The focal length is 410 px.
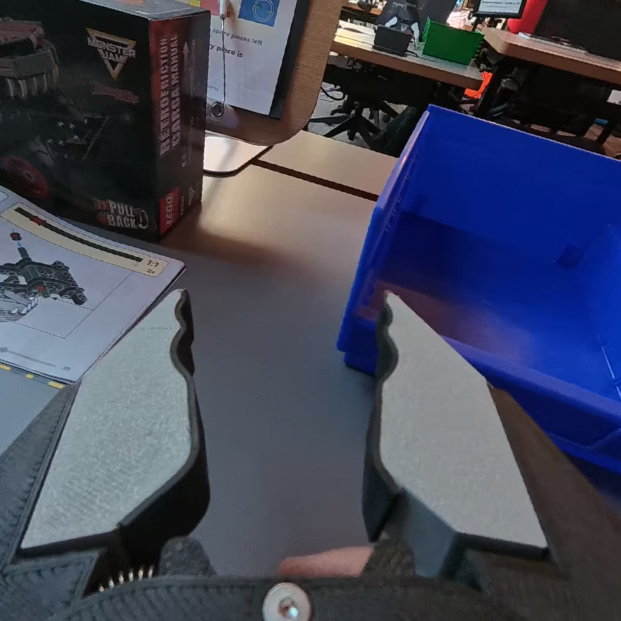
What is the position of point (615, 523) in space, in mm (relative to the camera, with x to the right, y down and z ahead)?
(49, 34, 67)

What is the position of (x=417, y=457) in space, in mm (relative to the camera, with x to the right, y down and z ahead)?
(19, 27, 75)

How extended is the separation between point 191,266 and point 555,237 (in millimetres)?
361

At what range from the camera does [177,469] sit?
0.068 meters

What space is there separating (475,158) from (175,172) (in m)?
0.286

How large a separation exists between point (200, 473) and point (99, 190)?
276 millimetres

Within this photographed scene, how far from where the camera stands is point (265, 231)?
14.20 inches

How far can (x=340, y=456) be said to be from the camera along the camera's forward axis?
204 millimetres

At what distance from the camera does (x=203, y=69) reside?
30.5 cm

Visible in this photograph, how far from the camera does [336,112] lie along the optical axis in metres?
2.910

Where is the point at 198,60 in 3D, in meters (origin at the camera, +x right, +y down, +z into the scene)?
(-0.080, -0.177, 0.292)

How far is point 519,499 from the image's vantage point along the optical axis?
0.224 feet

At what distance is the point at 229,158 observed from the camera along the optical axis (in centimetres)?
46.0

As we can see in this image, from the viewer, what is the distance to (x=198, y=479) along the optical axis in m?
0.073

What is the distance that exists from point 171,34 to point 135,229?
0.418ft

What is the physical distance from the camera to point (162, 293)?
0.268 meters

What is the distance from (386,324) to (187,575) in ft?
0.265
